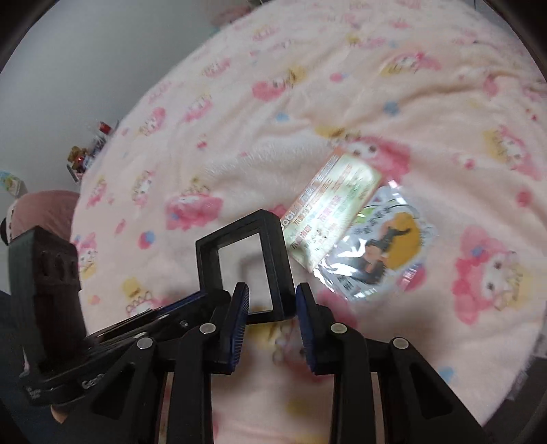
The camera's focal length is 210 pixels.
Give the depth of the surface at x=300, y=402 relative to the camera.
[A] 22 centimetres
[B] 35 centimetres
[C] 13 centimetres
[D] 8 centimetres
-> C
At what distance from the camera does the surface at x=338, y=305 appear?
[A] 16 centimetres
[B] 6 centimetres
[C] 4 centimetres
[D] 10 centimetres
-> A
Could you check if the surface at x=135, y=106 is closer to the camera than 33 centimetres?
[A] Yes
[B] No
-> B
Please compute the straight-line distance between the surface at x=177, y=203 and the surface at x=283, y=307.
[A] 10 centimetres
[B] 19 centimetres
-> B
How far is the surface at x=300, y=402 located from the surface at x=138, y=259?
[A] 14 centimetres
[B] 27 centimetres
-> B
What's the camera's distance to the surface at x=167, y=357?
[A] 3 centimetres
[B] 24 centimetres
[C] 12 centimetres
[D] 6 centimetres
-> D
